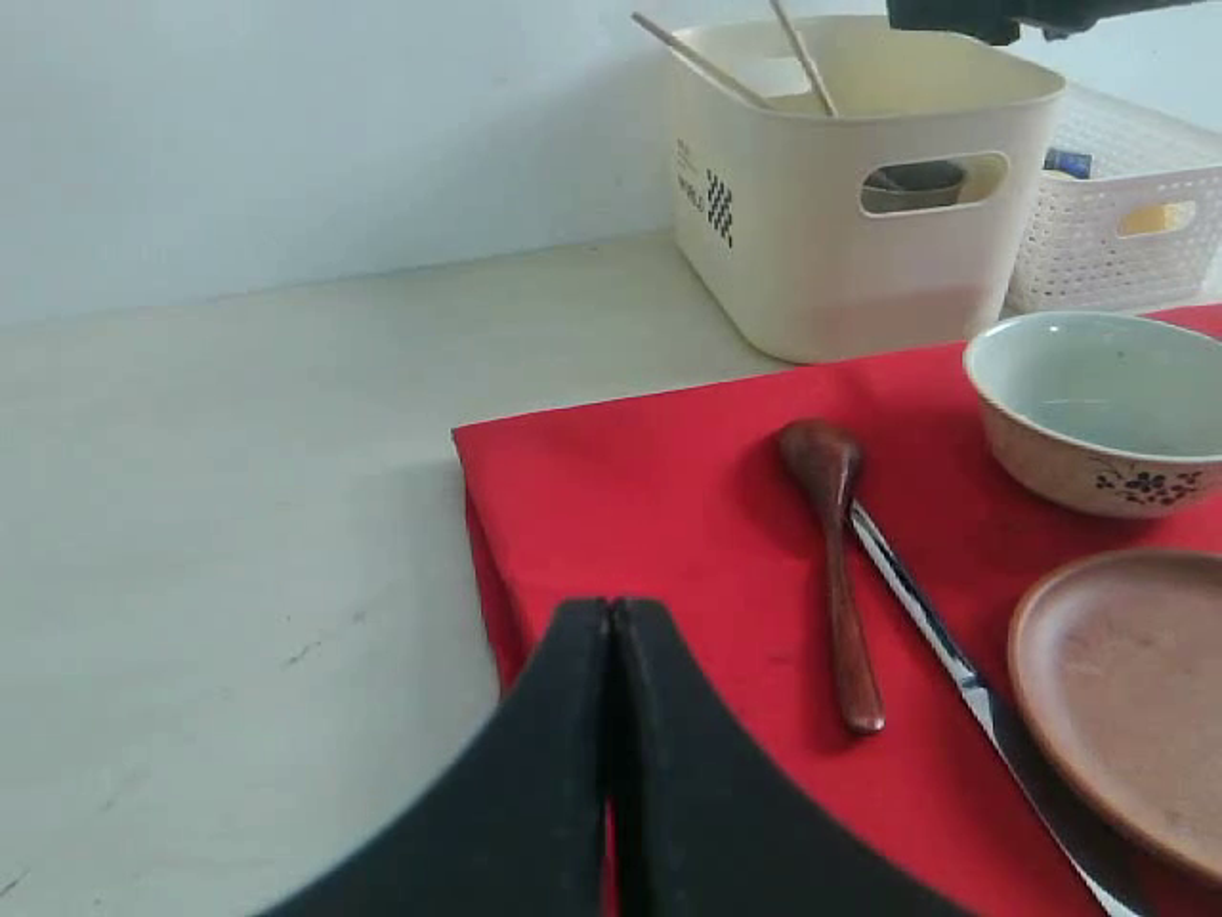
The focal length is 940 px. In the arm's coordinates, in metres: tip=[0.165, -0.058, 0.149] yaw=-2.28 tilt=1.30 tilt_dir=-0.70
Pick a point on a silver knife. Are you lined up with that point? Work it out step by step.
Silver knife: at (1083, 839)
Going straight down, the gripper lands: below the picture
Error right in the picture ≈ 0.137 m
Error up in the picture ≈ 0.079 m
Picture right, in the arm's axes = (cos(yaw), sin(yaw)) = (cos(-2.28), sin(-2.28)) = (-0.651, -0.759)
Picture up, in the arm's axes = (-sin(yaw), cos(yaw)) = (0.759, -0.651)
Move = error right * picture right + error up * picture up = 0.137 * (-0.651, -0.759) + 0.079 * (0.759, -0.651) = (-0.029, -0.155) m
Goal = tip + move = (0.165, -0.058) + (-0.029, -0.155) = (0.136, -0.213) m
Distance to move = sqrt((-0.029)^2 + (-0.155)^2) = 0.158 m
Lined up (within 0.02 m)? 0.158 >= 0.02, so no
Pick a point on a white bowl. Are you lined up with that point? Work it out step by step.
White bowl: at (1100, 405)
Going straight down, the gripper lands: below the picture
Error right in the picture ≈ 0.230 m
Error up in the picture ≈ 0.294 m
Picture right, in the arm's axes = (cos(yaw), sin(yaw)) = (cos(-2.28), sin(-2.28)) = (-0.651, -0.759)
Picture up, in the arm's axes = (-sin(yaw), cos(yaw)) = (0.759, -0.651)
Move = error right * picture right + error up * picture up = 0.230 * (-0.651, -0.759) + 0.294 * (0.759, -0.651) = (0.073, -0.366) m
Goal = tip + move = (0.165, -0.058) + (0.073, -0.366) = (0.238, -0.424) m
Distance to move = sqrt(0.073^2 + (-0.366)^2) = 0.373 m
Lined up (within 0.02 m)? 0.373 >= 0.02, so no
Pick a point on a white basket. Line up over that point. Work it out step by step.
White basket: at (821, 277)
Going straight down, the gripper lands: below the picture
Error right in the picture ≈ 0.107 m
Error up in the picture ≈ 0.368 m
Picture right, in the arm's axes = (cos(yaw), sin(yaw)) = (cos(-2.28), sin(-2.28)) = (-0.651, -0.759)
Picture up, in the arm's axes = (-sin(yaw), cos(yaw)) = (0.759, -0.651)
Move = error right * picture right + error up * picture up = 0.107 * (-0.651, -0.759) + 0.368 * (0.759, -0.651) = (0.210, -0.321) m
Goal = tip + move = (0.165, -0.058) + (0.210, -0.321) = (0.375, -0.379) m
Distance to move = sqrt(0.210^2 + (-0.321)^2) = 0.384 m
Lined up before the move (within 0.02 m)? 0.384 >= 0.02, so no
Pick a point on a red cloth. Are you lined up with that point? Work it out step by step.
Red cloth: at (663, 497)
Going straight down, the gripper lands: below the picture
Error right in the picture ≈ 0.017 m
Error up in the picture ≈ 0.245 m
Picture right, in the arm's axes = (cos(yaw), sin(yaw)) = (cos(-2.28), sin(-2.28)) = (-0.651, -0.759)
Picture up, in the arm's axes = (-sin(yaw), cos(yaw)) = (0.759, -0.651)
Move = error right * picture right + error up * picture up = 0.017 * (-0.651, -0.759) + 0.245 * (0.759, -0.651) = (0.175, -0.172) m
Goal = tip + move = (0.165, -0.058) + (0.175, -0.172) = (0.340, -0.230) m
Distance to move = sqrt(0.175^2 + (-0.172)^2) = 0.245 m
Lined up (within 0.02 m)? 0.245 >= 0.02, so no
